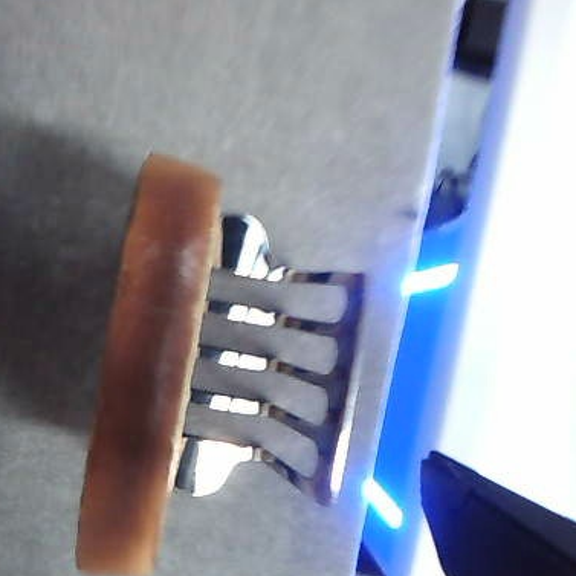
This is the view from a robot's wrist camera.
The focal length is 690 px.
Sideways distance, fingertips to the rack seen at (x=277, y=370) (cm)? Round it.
4 centimetres to the right.
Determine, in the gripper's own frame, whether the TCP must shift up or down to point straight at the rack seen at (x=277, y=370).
Down.
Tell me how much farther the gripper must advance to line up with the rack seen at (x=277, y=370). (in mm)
162 millimetres.
